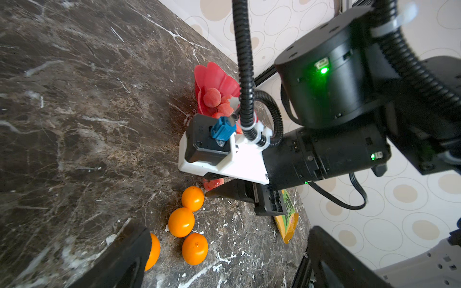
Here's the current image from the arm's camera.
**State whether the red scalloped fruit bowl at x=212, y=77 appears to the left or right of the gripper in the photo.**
Left.

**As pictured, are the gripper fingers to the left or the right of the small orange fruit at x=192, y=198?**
Right.

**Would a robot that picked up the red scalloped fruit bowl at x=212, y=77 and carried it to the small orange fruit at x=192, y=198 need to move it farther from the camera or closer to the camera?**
Closer.

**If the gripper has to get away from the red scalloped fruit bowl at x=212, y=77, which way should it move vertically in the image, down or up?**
Down.

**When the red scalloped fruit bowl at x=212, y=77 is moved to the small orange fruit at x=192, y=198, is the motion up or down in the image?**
Down.

